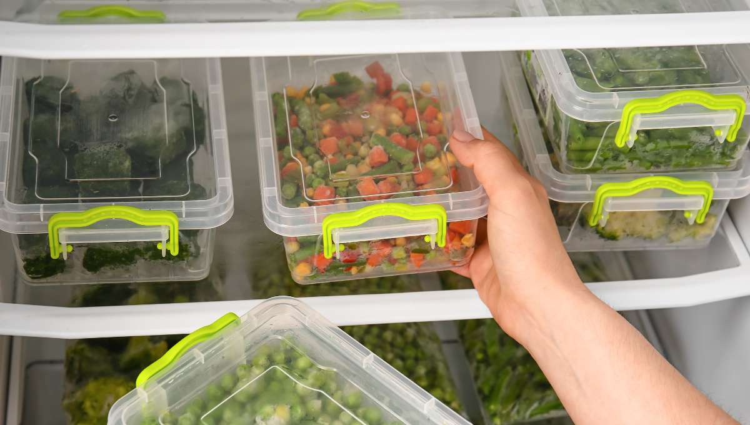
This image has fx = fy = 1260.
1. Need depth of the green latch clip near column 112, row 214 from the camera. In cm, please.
About 75 cm.
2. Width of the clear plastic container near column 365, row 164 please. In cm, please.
Around 15 cm, I'd say.
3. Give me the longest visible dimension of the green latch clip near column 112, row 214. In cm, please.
Roughly 8 cm.
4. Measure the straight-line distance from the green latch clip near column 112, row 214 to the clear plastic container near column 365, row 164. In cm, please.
Estimated: 16 cm.
